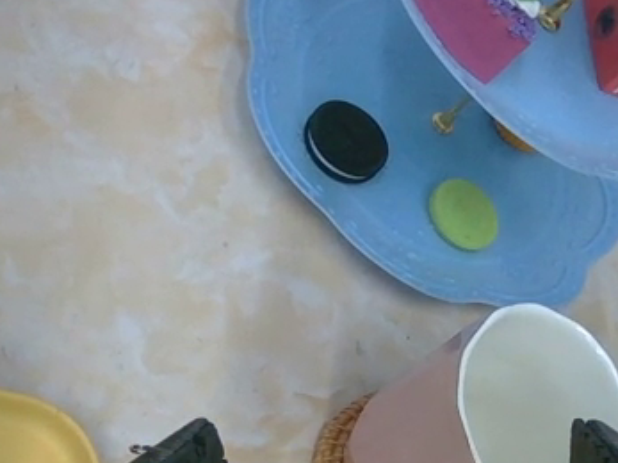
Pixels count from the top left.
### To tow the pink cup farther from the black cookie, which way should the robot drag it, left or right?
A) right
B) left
A)

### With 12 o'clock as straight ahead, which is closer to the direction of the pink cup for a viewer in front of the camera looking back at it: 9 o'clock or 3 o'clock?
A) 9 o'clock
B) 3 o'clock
A)

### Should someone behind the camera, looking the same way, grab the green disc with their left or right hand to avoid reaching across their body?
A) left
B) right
B)

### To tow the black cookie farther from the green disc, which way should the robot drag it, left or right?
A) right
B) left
B)

